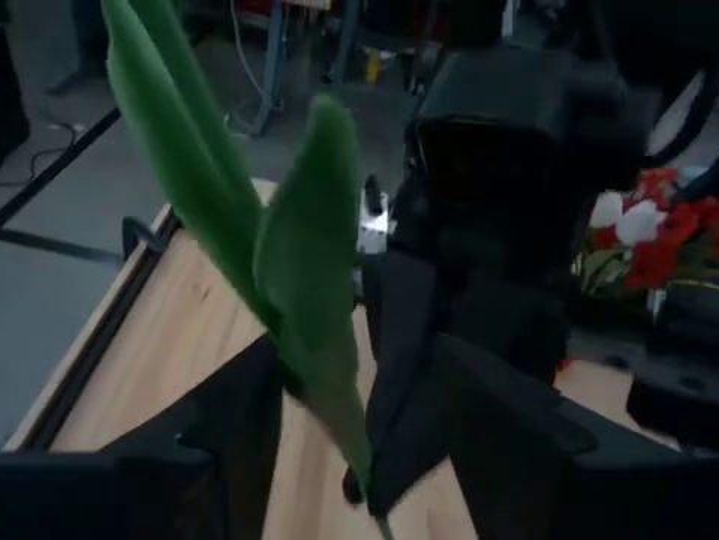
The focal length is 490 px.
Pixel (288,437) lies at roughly 0.53 m from the camera.
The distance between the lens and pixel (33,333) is 1.46 m.
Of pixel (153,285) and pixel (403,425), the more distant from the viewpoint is pixel (153,285).
